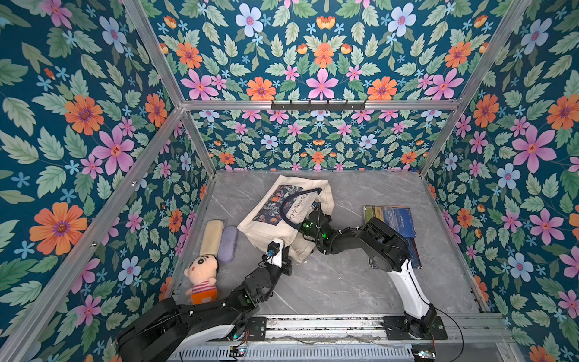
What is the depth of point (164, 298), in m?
0.86
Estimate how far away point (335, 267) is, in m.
0.89
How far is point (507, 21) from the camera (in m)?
0.72
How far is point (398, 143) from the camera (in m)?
1.13
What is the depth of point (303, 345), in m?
0.72
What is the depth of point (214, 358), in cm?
70.7
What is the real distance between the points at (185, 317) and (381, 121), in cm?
102.1
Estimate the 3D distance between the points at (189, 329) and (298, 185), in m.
0.65
